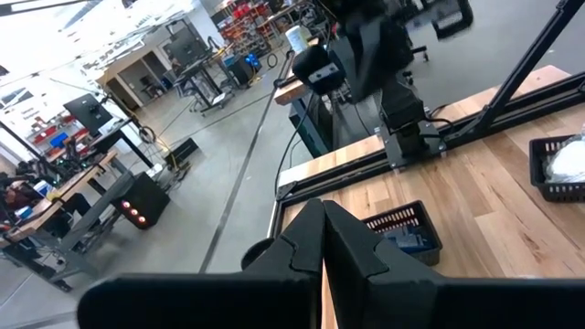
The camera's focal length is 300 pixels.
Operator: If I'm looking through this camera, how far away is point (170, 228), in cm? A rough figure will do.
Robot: 325 cm.
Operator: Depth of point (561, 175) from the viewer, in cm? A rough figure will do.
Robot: 43 cm.
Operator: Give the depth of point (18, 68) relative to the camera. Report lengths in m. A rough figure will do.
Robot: 4.05 m.
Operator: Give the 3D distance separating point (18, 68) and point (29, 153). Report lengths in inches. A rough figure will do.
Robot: 60 in.
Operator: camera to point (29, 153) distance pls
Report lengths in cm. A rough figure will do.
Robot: 344 cm.
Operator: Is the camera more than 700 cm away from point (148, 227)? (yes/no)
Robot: No.
